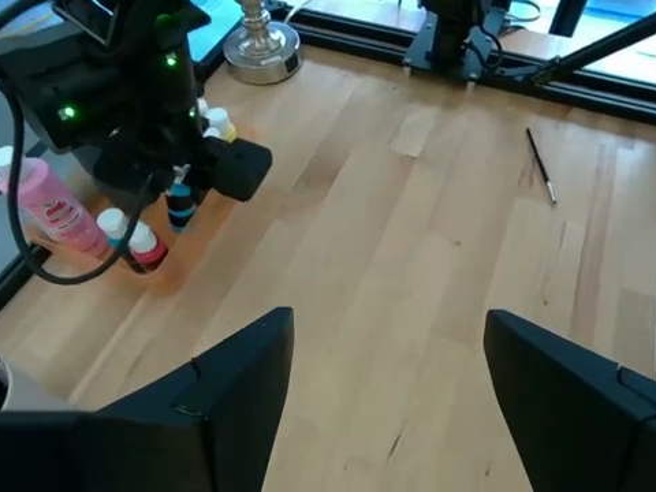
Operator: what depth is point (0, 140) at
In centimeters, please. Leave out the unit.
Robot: 196.0
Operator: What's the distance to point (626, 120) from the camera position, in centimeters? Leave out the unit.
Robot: 64.4
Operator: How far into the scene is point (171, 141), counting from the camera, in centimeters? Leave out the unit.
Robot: 39.1
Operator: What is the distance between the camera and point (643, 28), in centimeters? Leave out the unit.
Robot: 54.7
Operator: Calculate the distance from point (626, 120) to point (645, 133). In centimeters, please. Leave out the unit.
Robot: 3.3
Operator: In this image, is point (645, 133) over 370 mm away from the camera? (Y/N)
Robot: Y.
